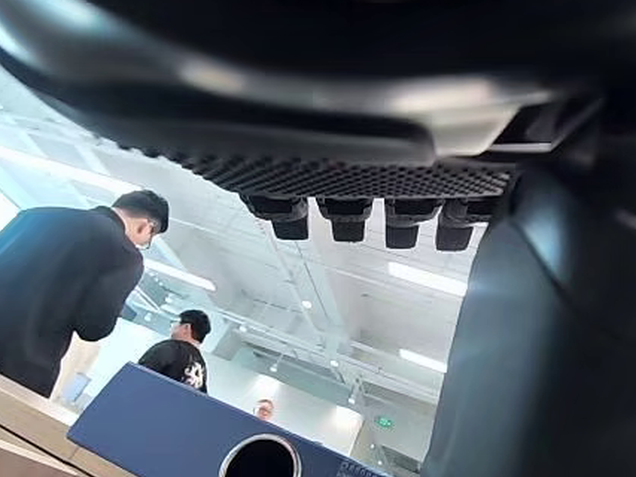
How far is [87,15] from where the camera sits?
45 millimetres

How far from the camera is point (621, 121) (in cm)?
4.2

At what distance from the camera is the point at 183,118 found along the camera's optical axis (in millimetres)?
54

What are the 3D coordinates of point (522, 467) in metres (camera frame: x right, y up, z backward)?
(0.023, -0.026, -0.045)

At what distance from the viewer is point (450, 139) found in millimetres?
53

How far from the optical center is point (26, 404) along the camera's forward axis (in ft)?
0.980

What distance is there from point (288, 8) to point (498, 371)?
0.044m

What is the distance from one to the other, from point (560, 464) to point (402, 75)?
44 millimetres

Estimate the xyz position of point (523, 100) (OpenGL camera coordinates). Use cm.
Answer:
(2.1, 1.4, -4.5)

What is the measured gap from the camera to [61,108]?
55 mm

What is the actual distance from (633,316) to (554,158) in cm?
2.0

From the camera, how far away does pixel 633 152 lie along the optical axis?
42mm

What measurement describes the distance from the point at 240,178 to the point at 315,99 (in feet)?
0.134

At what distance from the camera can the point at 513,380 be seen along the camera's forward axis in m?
0.047

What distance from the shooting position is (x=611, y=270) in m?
0.041

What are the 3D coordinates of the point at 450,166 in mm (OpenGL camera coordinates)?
(19, 10, -63)

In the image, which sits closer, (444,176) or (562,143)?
(562,143)

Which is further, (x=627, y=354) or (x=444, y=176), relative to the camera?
(x=444, y=176)

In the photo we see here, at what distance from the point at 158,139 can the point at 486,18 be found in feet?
0.128
